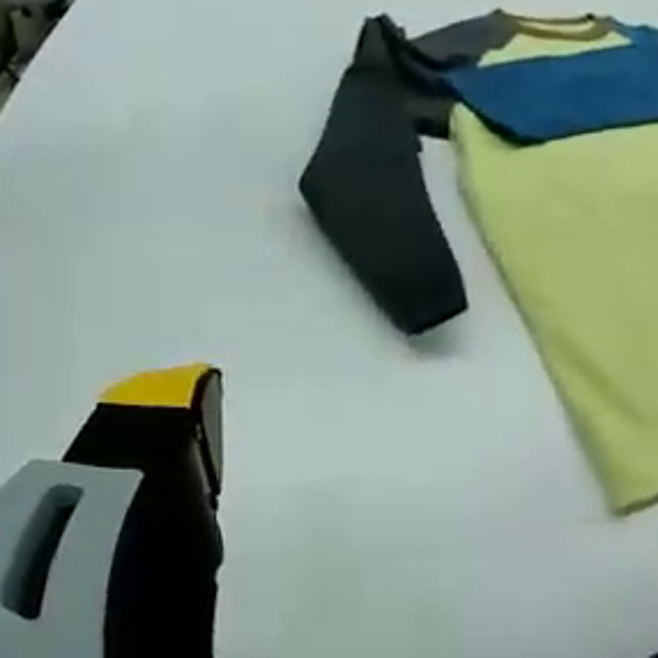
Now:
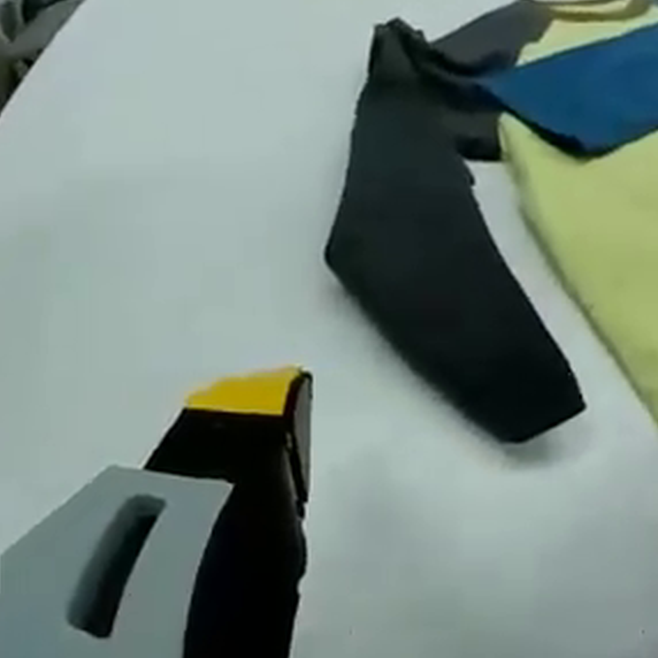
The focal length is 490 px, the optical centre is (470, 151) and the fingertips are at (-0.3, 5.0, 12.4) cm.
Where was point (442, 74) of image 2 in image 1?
[414, 65]
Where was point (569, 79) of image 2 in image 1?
[521, 83]
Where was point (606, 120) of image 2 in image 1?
[544, 119]
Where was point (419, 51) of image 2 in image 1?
[398, 44]
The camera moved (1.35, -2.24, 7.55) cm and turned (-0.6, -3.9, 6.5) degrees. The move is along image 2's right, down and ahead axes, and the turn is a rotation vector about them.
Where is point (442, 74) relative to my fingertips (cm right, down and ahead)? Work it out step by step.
In image 1: (414, 65)
Lens distortion: small
With the camera's turn undone = (414, 65) rotated by (0.6, 3.9, -6.5) degrees = (438, 65)
Parallax in y = 65 - 74 = -9 px, too small to triangulate
Estimated depth ≈ 30.2 cm
Right of the camera = (x - centre x) × depth / focal length = (442 - 470) × 30.2 / 490 = -1.7 cm
Down from the camera = (y - centre y) × depth / focal length = (74 - 151) × 30.2 / 490 = -4.7 cm
From the fingertips = (right, down, depth) - fingertips = (-1.7, -4.7, 30.2) - (-0.3, 5.0, 12.4) = (-1.4, -9.7, 17.8) cm
Would the fingertips close on that exact spot? no
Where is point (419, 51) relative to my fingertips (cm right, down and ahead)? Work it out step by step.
In image 1: (398, 44)
Lens distortion: small
With the camera's turn undone = (398, 44) rotated by (0.6, 3.9, -6.5) degrees = (420, 46)
Parallax in y = 46 - 51 = -5 px, too small to triangulate
Estimated depth ≈ 31.1 cm
Right of the camera = (x - centre x) × depth / focal length = (419 - 470) × 31.1 / 490 = -3.2 cm
Down from the camera = (y - centre y) × depth / focal length = (51 - 151) × 31.1 / 490 = -6.3 cm
From the fingertips = (right, down, depth) - fingertips = (-3.2, -6.3, 31.1) - (-0.3, 5.0, 12.4) = (-2.9, -11.3, 18.7) cm
Would the fingertips close on that exact spot? no
